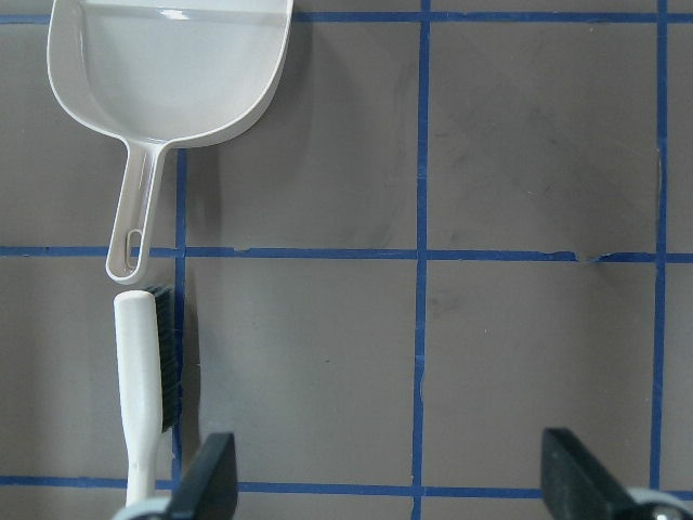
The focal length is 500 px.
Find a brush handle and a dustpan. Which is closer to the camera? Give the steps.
Brush handle: pixel (133, 306), depth ≈ 45.2 cm
Dustpan: pixel (159, 75), depth ≈ 50.6 cm
Comparison: 45.2 < 50.6
Closer: brush handle
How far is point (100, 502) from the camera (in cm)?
51.1
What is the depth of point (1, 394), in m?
0.51
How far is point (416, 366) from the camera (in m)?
0.50
